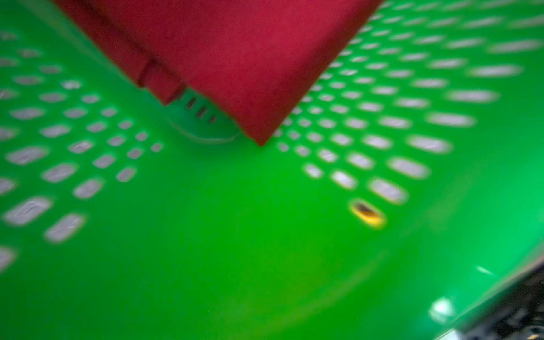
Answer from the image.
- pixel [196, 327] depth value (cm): 6
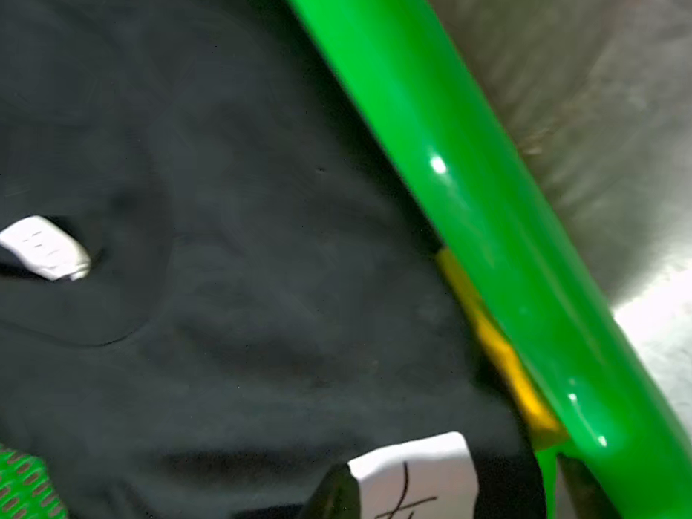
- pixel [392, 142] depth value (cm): 7
